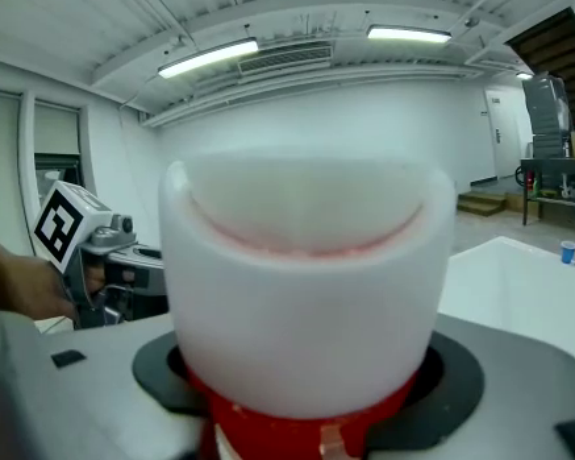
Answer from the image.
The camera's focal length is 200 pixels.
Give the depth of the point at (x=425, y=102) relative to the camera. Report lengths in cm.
Approximately 266.0 cm.
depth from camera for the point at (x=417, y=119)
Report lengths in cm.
276.4 cm or so.
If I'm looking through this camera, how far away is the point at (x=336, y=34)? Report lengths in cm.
About 170.7 cm.
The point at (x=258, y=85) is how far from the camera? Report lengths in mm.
Its depth is about 2390 mm.
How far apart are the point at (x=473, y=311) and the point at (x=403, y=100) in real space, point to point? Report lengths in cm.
Roughly 363.1 cm in a straight line.
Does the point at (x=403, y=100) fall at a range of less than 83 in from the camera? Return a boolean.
false
